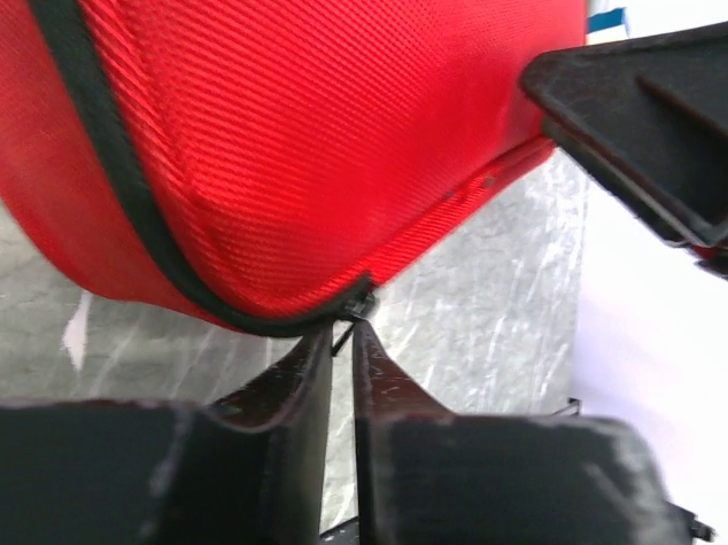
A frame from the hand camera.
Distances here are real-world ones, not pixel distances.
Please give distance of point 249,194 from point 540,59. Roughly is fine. In the real scene, point 249,194 and point 540,59 are separated by 0.11 m, point to point.
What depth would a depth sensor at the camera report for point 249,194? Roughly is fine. From where the picture was taken, point 249,194 is about 0.09 m away.
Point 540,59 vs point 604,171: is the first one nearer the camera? Yes.
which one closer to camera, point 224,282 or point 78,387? Between point 224,282 and point 78,387, the one that comes first in depth is point 224,282.
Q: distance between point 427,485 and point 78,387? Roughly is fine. Straight-line distance, point 427,485 to point 78,387: 0.16 m.
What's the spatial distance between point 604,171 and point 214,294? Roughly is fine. From point 604,171 to point 214,294 it is 0.18 m.
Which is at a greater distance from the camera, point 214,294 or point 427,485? Of point 214,294 and point 427,485, the one farther from the camera is point 214,294.
